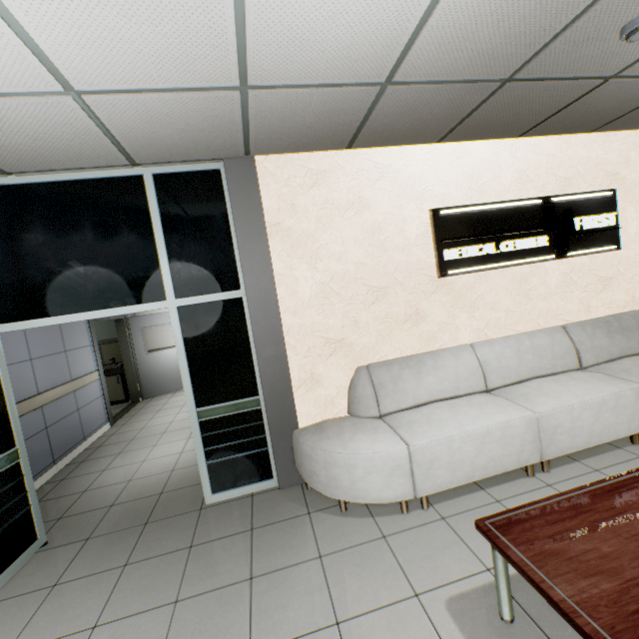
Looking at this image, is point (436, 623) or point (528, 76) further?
point (528, 76)

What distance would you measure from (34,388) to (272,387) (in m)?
3.61

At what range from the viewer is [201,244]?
10.2 feet

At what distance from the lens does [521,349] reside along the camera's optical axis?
350 cm

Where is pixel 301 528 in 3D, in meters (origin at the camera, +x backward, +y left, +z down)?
(-2.65, 0.15, 1.74)

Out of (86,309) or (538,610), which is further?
(86,309)

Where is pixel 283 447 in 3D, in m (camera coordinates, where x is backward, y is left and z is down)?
(-3.23, 0.37, 1.30)

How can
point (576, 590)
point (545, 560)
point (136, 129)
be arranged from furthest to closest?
point (136, 129), point (545, 560), point (576, 590)

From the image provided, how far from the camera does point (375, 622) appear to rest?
1.82 m

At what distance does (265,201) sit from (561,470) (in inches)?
146

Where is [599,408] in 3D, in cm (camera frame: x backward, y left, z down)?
(-289, -253, 81)

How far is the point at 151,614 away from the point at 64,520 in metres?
1.95

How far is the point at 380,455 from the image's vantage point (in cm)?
255

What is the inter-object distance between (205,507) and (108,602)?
3.23ft

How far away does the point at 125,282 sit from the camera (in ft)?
9.78

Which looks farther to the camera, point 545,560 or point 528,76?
point 528,76

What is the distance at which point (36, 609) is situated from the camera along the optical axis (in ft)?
7.41

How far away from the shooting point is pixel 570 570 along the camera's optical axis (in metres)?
1.39

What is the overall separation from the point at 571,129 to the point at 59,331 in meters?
7.52

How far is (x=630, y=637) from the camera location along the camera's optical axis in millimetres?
1119

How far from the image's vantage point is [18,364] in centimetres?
414

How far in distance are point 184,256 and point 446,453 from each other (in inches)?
115

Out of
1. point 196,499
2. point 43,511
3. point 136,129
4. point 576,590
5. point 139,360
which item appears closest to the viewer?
point 576,590
